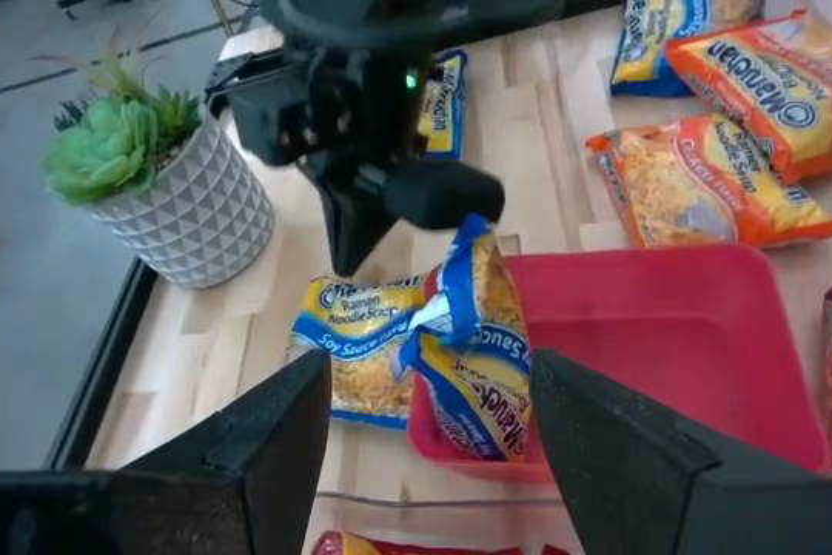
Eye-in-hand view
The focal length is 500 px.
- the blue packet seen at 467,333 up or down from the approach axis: down
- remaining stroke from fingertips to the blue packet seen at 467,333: 0.107 m
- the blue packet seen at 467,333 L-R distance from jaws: right 0.026 m
